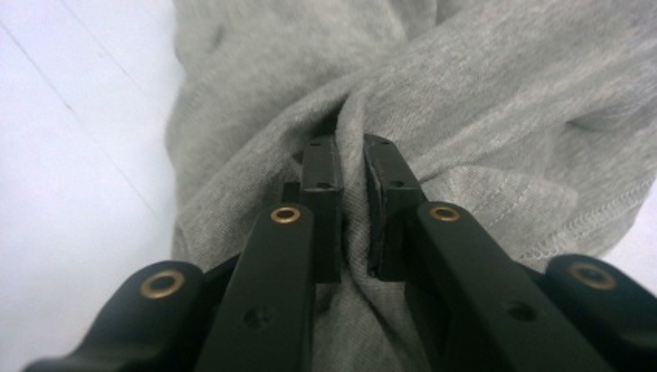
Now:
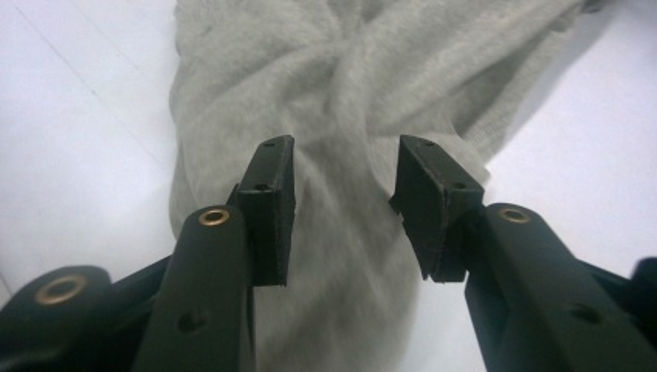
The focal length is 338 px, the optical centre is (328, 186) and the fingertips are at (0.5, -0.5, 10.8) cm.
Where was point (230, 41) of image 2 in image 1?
[252, 60]
